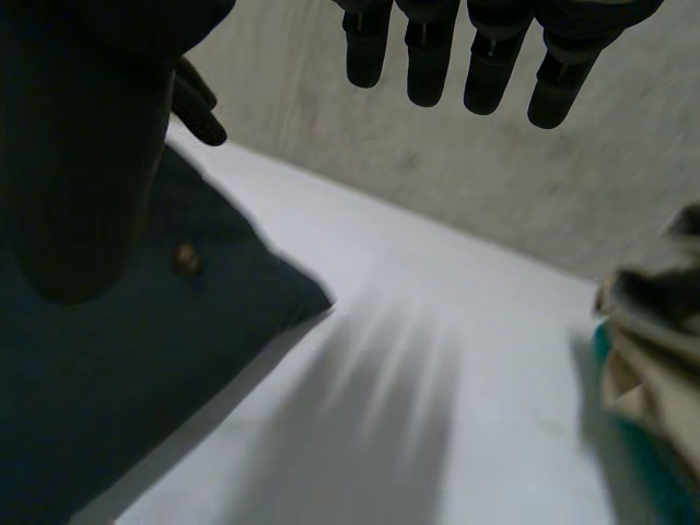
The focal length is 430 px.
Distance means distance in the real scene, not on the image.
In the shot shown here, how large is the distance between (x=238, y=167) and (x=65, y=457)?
19.24 inches

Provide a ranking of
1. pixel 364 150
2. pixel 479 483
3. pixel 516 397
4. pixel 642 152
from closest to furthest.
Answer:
pixel 479 483 → pixel 516 397 → pixel 642 152 → pixel 364 150

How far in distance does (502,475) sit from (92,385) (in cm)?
21.7

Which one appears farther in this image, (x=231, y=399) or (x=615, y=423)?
(x=615, y=423)

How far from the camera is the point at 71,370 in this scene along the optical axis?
0.20 metres

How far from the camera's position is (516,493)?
22.7cm

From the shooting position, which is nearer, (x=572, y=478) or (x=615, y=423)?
(x=572, y=478)

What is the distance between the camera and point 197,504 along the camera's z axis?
175 millimetres

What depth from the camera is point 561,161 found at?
579 mm

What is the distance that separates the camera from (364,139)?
65.4 cm

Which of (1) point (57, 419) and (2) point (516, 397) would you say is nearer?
(1) point (57, 419)

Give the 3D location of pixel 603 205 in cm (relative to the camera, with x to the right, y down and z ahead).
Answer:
(34.8, -7.3, 57.9)

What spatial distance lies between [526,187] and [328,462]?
0.51 meters

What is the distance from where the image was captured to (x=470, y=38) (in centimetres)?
56.6

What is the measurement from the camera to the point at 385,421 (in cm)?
24.7

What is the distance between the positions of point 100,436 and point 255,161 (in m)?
0.54

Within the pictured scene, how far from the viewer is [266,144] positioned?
70.7 centimetres

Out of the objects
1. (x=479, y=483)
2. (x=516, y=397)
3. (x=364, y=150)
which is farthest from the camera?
(x=364, y=150)

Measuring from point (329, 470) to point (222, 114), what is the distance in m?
0.64

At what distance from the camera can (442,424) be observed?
0.26 metres

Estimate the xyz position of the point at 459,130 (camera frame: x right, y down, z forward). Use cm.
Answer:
(16.0, -18.1, 60.7)

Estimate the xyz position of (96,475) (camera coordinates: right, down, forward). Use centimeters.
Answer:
(-10.2, 8.9, 17.5)

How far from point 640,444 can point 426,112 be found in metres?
0.48
